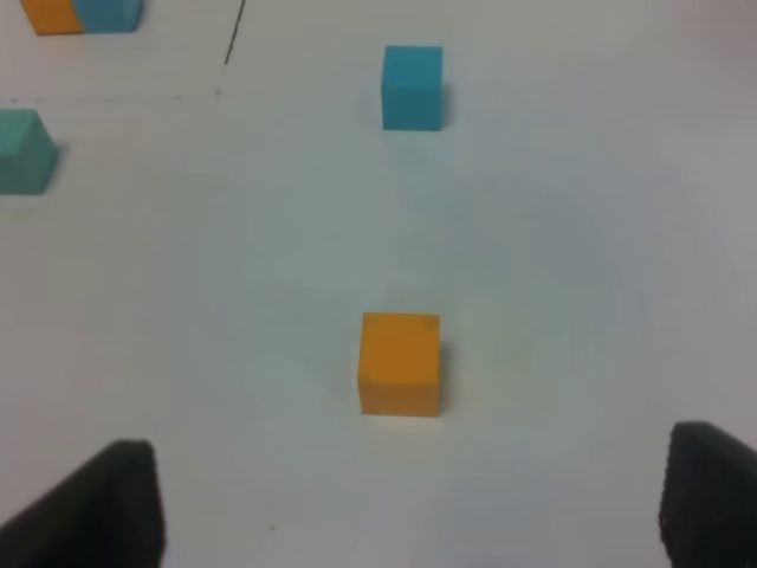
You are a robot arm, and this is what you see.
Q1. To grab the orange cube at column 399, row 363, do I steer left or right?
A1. right

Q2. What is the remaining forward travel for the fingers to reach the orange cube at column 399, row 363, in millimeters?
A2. 214

